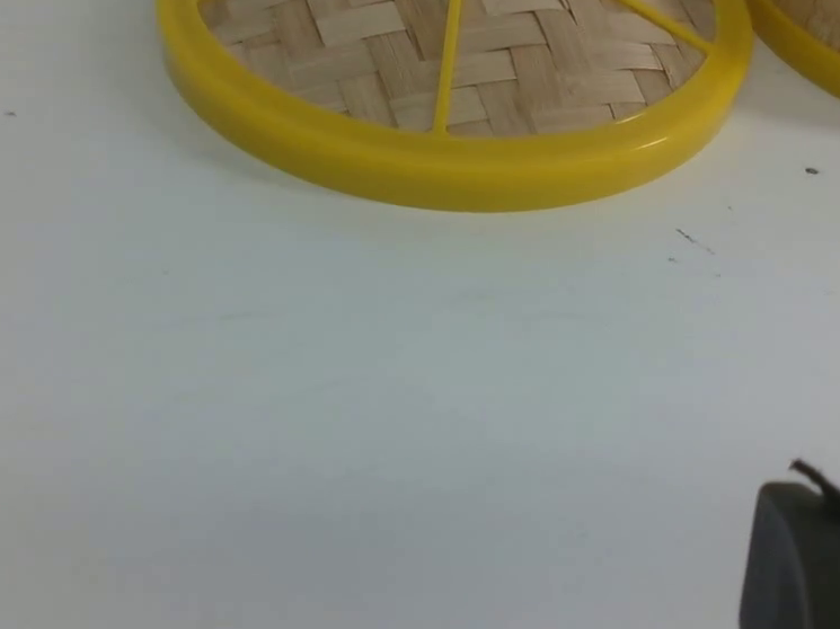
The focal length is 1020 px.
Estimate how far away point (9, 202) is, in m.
0.300
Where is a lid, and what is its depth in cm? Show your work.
Location: (463, 47)
Edge pixels: (167, 45), (750, 45)
Size in pixels = 750 - 167 = 583 px
Physical size ~ 20.3 cm
Depth = focal length * physical size / size in pixels = 1020 * 20.3 / 583 = 35.5 cm
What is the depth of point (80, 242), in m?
0.290
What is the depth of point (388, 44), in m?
0.333
